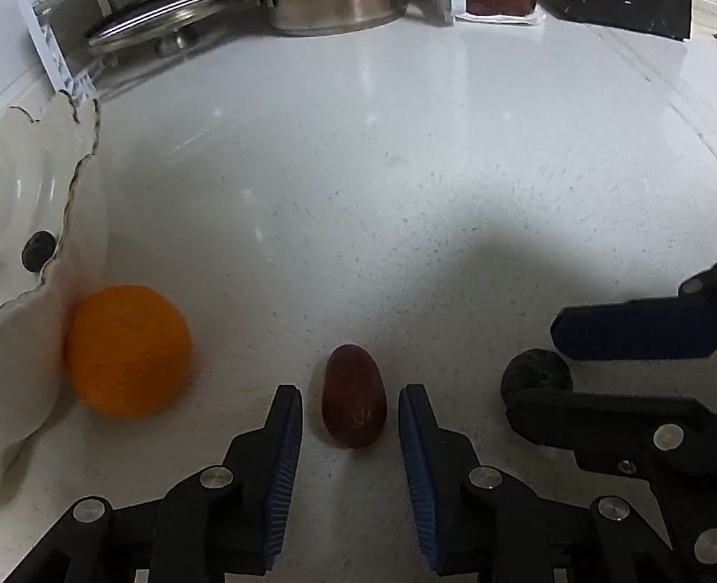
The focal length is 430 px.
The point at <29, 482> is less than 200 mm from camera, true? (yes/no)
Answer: yes
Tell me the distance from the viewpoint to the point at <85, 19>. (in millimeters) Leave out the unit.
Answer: 344
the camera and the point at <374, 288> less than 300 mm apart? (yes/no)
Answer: yes
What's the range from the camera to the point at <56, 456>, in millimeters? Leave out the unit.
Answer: 128
